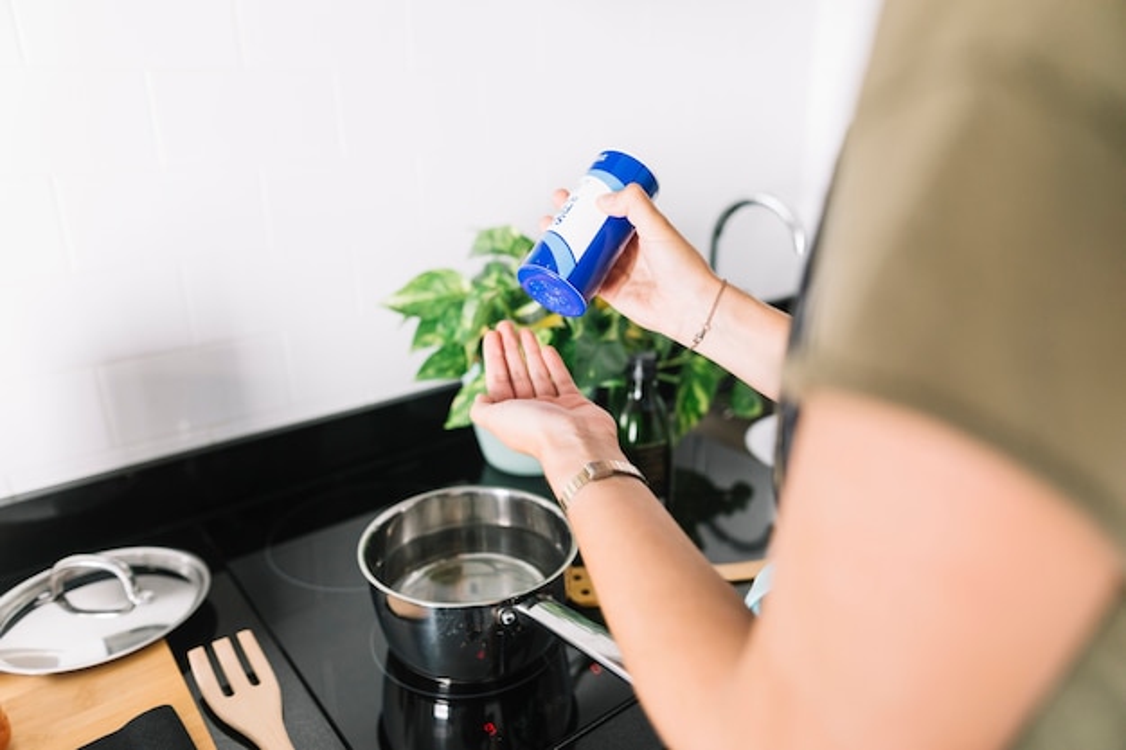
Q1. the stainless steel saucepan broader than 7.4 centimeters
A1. Yes.

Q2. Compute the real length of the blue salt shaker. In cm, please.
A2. 13.8

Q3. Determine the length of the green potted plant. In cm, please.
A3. 37.6

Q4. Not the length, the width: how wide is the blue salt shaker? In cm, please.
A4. 6.0

